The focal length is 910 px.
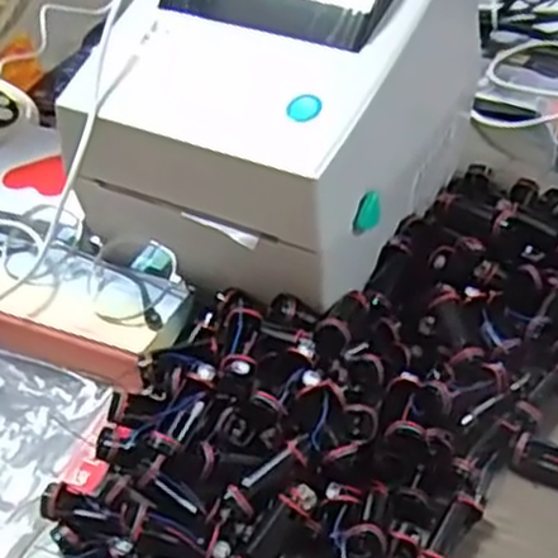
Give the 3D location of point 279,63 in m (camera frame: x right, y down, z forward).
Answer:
(0.000, -0.113, 0.484)

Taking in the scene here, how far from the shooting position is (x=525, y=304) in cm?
49.5

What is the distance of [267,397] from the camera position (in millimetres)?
426

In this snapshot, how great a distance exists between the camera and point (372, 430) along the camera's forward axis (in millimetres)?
416

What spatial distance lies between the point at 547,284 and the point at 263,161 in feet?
0.567

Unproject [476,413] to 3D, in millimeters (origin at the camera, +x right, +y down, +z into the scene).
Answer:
(102, 69, 462)

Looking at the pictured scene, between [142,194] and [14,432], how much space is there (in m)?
0.145

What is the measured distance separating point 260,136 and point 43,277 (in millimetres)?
161

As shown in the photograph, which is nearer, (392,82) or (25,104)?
(392,82)

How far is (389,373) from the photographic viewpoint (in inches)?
17.52

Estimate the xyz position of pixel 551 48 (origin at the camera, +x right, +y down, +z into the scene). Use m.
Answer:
(0.226, -0.191, 0.753)

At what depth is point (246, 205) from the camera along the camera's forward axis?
1.524 feet

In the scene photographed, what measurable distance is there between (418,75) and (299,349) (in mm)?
163

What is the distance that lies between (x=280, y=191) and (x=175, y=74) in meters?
0.099

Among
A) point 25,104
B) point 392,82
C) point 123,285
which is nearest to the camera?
point 392,82

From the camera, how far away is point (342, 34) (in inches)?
18.72

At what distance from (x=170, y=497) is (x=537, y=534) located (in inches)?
6.82

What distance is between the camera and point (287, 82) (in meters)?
0.473

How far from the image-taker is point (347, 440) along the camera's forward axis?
1.370 ft

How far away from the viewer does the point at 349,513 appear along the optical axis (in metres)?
0.413

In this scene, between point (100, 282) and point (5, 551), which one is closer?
point (5, 551)

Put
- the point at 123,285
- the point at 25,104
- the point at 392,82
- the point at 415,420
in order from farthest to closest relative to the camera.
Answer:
1. the point at 25,104
2. the point at 123,285
3. the point at 392,82
4. the point at 415,420

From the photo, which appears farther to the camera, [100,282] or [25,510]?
[100,282]
